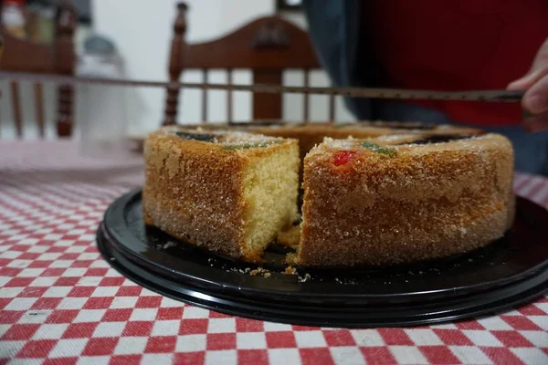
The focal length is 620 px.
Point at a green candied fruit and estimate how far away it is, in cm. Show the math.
Pixel: (251, 145)
Endpoints: (225, 148), (281, 142)
Size in pixels = sqrt((281 - 225)**2 + (148 - 142)**2) = 56 px
True size ~ 4.5 cm
Depth = focal length * true size / size in pixels = 620 * 4.5 / 56 = 49.8 cm
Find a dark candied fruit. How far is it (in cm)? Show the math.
Pixel: (441, 139)
Endpoints: (405, 143), (472, 135)
Size in pixels = sqrt((472 - 405)**2 + (143 - 135)**2) = 67 px
True size ~ 6.0 cm
Depth = focal length * true size / size in pixels = 620 * 6.0 / 67 = 55.5 cm
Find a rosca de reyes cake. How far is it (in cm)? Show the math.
Pixel: (405, 199)
Endpoints: (302, 215), (511, 181)
Size in pixels = sqrt((511 - 302)**2 + (215 - 181)**2) = 212 px
True size ~ 15.6 cm
Depth = focal length * true size / size in pixels = 620 * 15.6 / 212 = 45.6 cm
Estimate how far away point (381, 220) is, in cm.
45.2
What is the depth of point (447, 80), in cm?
80.7
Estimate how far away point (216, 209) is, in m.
0.47
